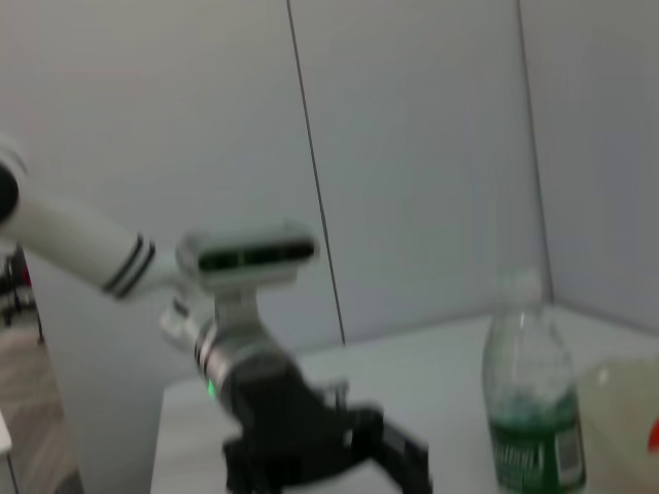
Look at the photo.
The scene depth at the point at [179, 50] is 0.833 metres.
The camera sees the point at [153, 57] at a depth of 0.826 metres.
The distance separating the point at [179, 50] and the point at [466, 336] is roughly 0.579 metres.
The z-distance from the camera to the point at [282, 161] is 0.872 metres.
